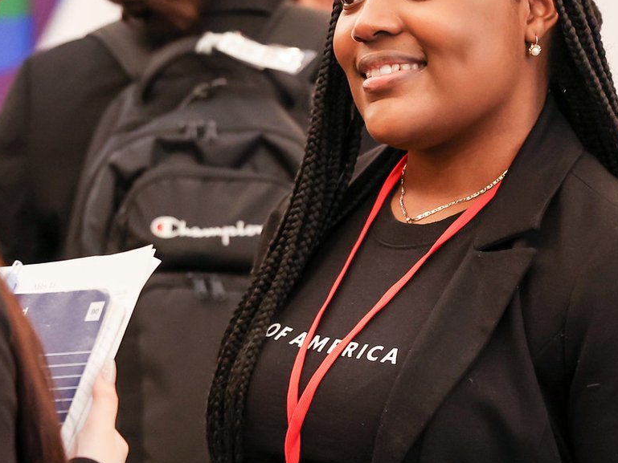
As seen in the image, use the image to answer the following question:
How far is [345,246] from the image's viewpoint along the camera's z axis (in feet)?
5.75

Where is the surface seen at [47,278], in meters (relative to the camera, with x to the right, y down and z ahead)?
(-0.28, 0.05, 1.49)

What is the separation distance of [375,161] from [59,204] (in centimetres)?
77

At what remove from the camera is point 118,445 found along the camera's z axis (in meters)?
1.43

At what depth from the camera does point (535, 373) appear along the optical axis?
4.81 feet

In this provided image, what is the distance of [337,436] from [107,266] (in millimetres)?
314

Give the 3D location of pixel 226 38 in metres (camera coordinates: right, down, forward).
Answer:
(-0.14, -0.31, 2.28)

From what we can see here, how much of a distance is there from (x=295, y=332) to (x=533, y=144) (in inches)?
13.7

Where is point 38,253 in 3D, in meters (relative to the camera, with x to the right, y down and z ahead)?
(-0.48, 0.04, 2.43)

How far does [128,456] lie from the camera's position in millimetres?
2089

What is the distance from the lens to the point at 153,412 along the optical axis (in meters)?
2.06

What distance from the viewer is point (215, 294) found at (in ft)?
6.87

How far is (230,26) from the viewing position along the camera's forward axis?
7.67 feet

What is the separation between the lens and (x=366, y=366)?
154 cm

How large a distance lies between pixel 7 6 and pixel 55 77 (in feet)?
5.15

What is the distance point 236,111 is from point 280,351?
0.66m

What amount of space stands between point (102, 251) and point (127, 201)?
0.09 metres

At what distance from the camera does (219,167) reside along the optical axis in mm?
2164
